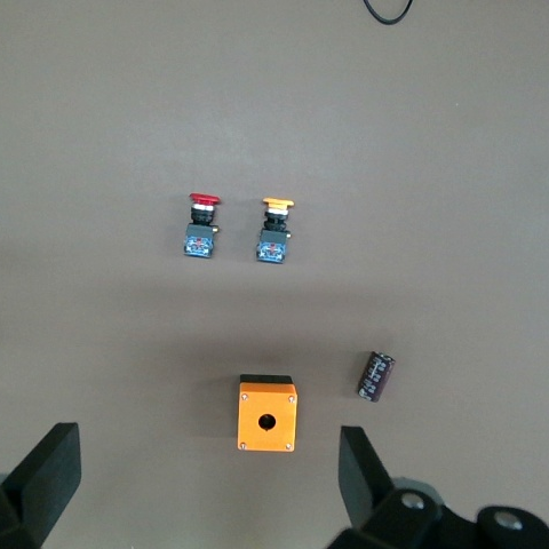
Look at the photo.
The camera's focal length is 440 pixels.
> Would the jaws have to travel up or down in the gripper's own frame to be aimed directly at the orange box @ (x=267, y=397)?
You'd move down.
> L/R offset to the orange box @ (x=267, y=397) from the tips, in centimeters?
Something like 4.4 cm to the right.
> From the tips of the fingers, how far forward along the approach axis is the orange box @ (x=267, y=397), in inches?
The orange box @ (x=267, y=397): 14.8 in.
